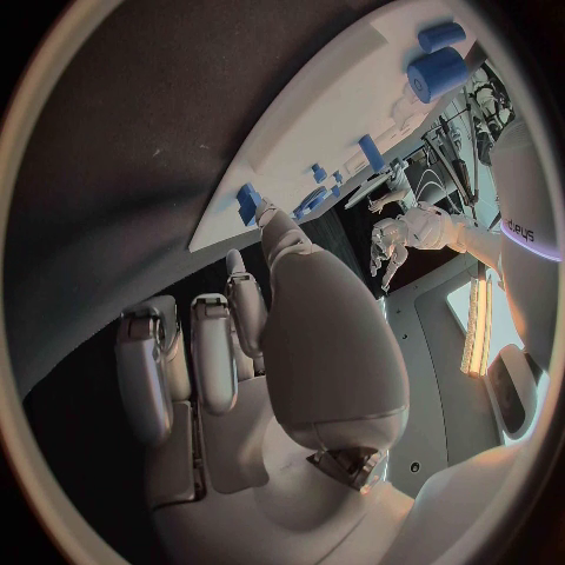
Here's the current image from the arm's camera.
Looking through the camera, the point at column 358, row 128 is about 4.4 in away.
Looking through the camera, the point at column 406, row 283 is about 94.2 in away.
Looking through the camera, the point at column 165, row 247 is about 5.2 in away.
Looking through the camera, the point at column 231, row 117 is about 2.6 in away.
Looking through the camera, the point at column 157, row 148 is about 2.1 in away.
